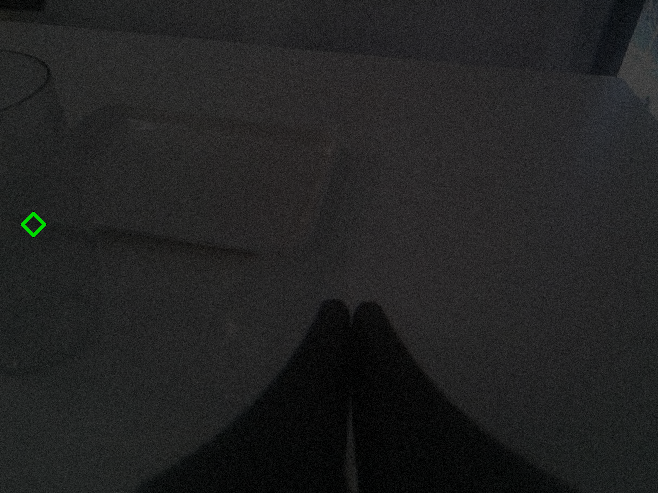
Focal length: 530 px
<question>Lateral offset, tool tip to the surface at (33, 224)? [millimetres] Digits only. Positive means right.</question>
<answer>-151</answer>
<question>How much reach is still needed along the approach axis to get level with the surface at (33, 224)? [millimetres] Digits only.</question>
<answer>144</answer>
